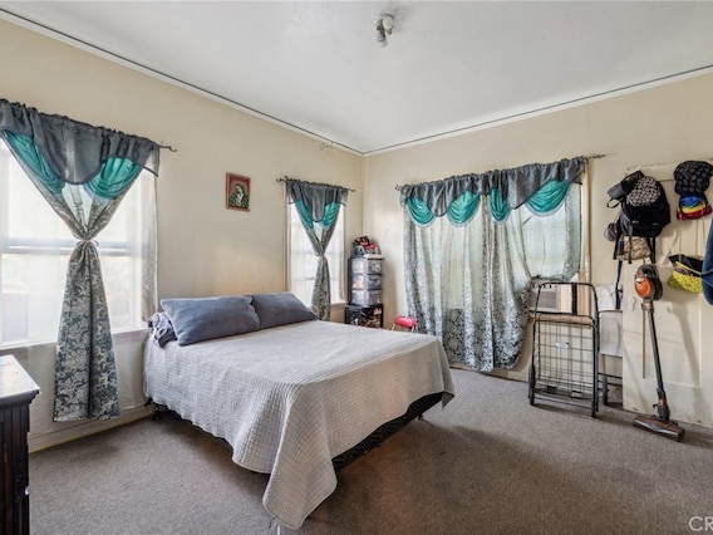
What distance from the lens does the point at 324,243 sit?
435 cm

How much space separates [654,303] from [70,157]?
465cm

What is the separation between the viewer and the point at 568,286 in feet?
10.8

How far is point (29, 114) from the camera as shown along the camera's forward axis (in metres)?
2.36

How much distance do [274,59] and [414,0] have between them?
122cm

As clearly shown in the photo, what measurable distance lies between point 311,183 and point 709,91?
3.81 metres

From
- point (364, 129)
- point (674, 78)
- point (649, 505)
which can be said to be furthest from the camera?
point (364, 129)

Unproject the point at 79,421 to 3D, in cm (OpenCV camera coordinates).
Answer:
(-201, 112, 259)

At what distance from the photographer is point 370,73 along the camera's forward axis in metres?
2.96

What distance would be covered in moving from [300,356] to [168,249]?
169 cm

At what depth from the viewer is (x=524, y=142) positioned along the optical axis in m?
3.67

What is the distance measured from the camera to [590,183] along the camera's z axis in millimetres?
3239

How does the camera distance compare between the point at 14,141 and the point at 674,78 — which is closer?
the point at 14,141

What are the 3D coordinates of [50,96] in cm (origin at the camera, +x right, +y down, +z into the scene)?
(-213, -120, 251)

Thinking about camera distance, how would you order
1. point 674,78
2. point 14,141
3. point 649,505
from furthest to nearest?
point 674,78, point 14,141, point 649,505

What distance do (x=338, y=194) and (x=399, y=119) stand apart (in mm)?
1208

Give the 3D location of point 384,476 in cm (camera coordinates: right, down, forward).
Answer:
(17, 125, 205)

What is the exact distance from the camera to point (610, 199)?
3045 mm

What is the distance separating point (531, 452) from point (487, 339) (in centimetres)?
158

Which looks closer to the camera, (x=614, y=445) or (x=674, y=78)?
(x=614, y=445)

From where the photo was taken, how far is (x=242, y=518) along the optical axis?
175cm

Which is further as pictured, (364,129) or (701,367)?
(364,129)

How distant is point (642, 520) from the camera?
1.63 meters
